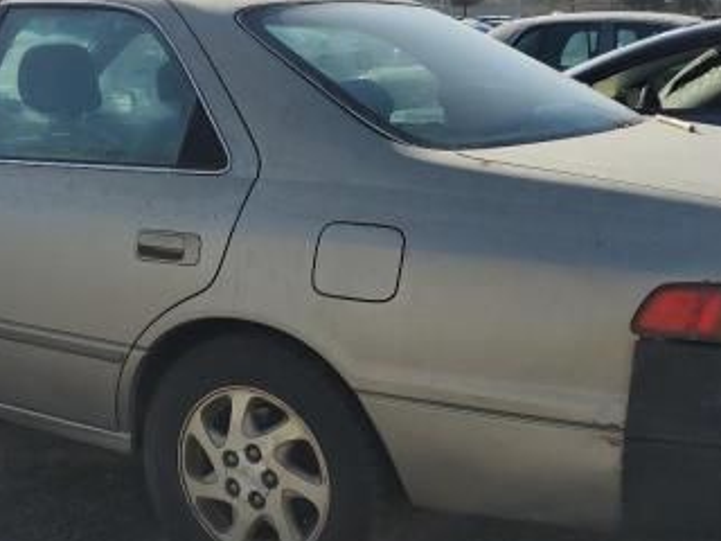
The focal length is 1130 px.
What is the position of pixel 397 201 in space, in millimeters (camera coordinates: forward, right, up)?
(2687, 84, 160)

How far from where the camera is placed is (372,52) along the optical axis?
3.26m

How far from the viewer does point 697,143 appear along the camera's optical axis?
10.8 ft

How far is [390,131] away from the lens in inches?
112

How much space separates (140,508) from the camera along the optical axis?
3.66 metres

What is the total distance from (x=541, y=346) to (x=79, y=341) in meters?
1.34

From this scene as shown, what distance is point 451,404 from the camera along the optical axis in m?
2.64

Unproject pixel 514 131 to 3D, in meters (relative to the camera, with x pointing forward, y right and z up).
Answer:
(3.11, 0.41, 0.37)

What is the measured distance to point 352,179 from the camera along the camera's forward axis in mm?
2763

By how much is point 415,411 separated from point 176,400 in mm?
707

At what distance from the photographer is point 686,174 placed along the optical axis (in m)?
2.74

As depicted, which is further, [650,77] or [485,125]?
[650,77]

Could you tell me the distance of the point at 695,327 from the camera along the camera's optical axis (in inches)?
95.7

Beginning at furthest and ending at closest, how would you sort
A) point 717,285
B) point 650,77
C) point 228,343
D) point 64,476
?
point 650,77
point 64,476
point 228,343
point 717,285

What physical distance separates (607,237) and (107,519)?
1.91 metres

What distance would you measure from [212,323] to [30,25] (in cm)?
121

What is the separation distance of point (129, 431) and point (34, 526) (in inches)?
22.7

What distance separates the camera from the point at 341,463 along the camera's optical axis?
2791 mm

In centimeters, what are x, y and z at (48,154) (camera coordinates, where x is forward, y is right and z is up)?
(328, -92, 34)

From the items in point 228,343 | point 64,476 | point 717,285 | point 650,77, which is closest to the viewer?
point 717,285

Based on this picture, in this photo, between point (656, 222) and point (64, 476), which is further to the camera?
point (64, 476)

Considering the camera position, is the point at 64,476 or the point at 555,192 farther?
the point at 64,476

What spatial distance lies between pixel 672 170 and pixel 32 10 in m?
1.98
